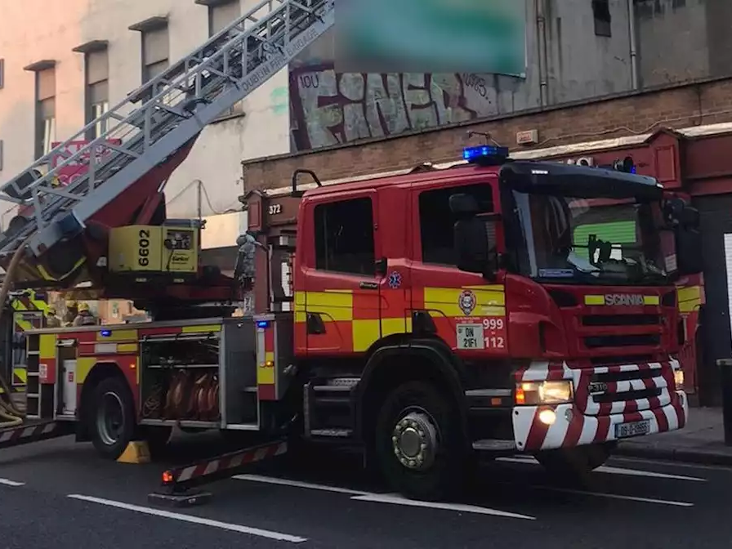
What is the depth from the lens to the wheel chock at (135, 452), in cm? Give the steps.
Opposite edges: (116, 459), (150, 459)
True size parallel to the image plane ≈ 39.0 cm
Size in pixels = 150 - 116 = 34 px
Focal length ≈ 960 px
Depth = focal length * true size / size in pixels = 960 * 39.0 / 34 = 1101.2 cm
